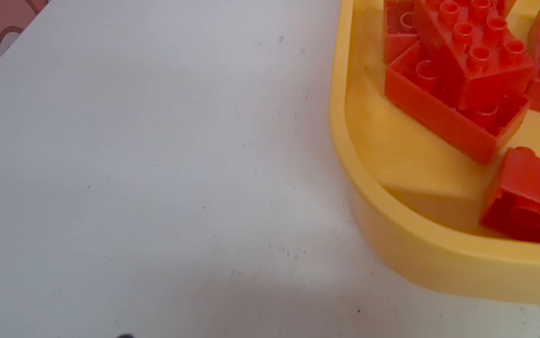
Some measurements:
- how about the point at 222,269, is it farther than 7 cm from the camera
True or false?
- true
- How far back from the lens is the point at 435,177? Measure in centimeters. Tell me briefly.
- The point at 435,177 has a depth from the camera of 18.5 cm.
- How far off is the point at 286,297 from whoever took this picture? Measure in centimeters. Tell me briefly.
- The distance from the camera to the point at 286,297 is 17.2 cm.
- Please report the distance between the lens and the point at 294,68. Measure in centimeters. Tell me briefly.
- The point at 294,68 sits 24.1 cm from the camera.
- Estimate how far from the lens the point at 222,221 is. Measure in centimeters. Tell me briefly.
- The depth of the point at 222,221 is 19.5 cm.
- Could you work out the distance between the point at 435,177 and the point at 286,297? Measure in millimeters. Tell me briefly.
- Going straight from the point at 435,177 to the point at 286,297 covers 85 mm.
